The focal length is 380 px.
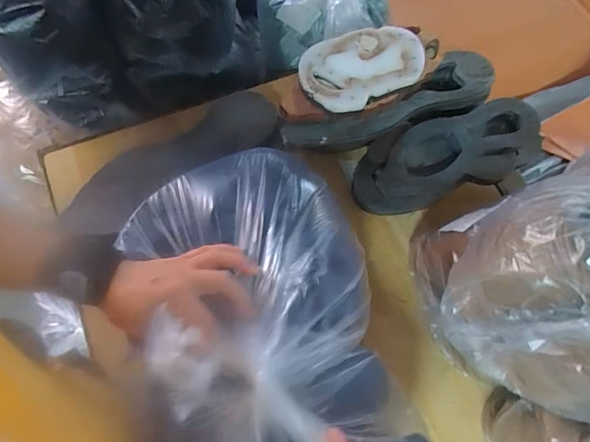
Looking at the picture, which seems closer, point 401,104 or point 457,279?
point 457,279

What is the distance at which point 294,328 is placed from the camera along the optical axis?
331 mm

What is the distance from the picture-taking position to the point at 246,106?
546 mm

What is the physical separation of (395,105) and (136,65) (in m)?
0.384

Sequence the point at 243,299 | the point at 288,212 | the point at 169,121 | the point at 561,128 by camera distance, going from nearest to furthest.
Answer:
the point at 243,299
the point at 288,212
the point at 169,121
the point at 561,128

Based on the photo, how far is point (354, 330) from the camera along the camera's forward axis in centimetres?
36.5

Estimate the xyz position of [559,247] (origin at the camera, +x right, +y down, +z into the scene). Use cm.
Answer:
(20.2, 2.0, 28.8)

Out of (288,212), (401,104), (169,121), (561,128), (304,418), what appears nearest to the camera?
(304,418)

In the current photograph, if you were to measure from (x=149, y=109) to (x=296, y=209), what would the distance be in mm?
385

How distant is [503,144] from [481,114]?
0.051 metres

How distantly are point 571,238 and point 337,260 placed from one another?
201mm

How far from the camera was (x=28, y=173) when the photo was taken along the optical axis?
64.6 centimetres

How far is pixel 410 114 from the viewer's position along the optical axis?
53.8 cm

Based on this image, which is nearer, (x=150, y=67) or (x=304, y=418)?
(x=304, y=418)

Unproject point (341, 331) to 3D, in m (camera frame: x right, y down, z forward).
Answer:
(0.044, 0.103, 0.353)

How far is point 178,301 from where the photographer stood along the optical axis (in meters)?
0.315

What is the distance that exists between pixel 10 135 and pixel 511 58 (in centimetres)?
151.3

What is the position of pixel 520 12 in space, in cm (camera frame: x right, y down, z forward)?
(81.6, -75.4, 136.6)

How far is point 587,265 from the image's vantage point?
0.276 meters

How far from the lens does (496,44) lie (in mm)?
1364

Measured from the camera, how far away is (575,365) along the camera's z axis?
0.290 m

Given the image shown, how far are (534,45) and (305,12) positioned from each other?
1134mm

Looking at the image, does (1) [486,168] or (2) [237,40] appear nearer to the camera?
(1) [486,168]
